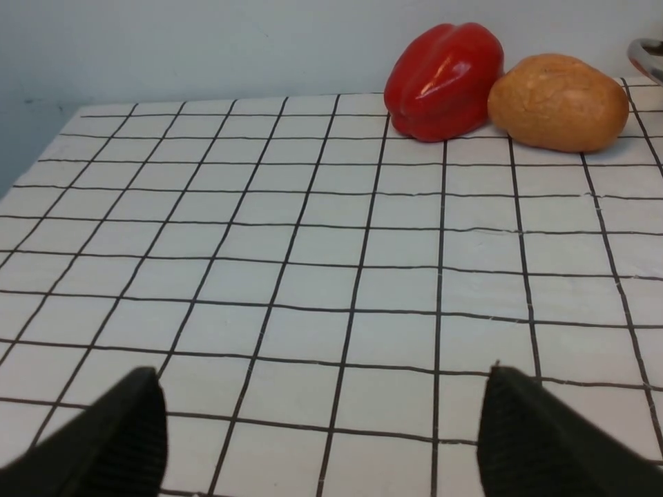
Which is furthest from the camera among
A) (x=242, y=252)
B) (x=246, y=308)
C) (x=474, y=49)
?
(x=474, y=49)

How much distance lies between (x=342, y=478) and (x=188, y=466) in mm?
68

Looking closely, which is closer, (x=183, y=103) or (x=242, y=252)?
(x=242, y=252)

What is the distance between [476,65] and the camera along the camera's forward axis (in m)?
0.445

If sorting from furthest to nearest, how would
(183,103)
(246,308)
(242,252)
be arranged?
(183,103) > (242,252) > (246,308)

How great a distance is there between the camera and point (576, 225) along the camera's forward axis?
388mm

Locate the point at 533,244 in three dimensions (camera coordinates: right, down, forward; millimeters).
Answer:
(120, -3, 376)

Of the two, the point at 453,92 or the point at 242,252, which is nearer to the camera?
the point at 242,252

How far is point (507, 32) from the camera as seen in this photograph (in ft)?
1.672

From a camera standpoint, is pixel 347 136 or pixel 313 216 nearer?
pixel 313 216

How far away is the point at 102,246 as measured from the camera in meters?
0.398

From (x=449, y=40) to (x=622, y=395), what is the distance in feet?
0.892

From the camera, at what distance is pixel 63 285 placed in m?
0.370

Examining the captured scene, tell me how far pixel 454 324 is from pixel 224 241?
15.4 centimetres

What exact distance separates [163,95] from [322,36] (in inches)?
6.00

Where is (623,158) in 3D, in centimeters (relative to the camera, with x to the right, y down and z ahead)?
(20.1, -6.2, 43.9)

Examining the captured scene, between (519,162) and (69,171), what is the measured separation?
0.333 m

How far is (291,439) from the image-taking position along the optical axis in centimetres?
28.1

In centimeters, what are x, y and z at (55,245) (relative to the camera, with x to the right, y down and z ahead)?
(-17.9, -0.2, 40.1)

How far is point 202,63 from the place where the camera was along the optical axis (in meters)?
0.534

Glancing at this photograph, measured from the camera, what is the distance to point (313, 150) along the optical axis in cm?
47.7

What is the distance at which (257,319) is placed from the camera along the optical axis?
1.114ft

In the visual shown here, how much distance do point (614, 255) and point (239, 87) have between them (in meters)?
0.337
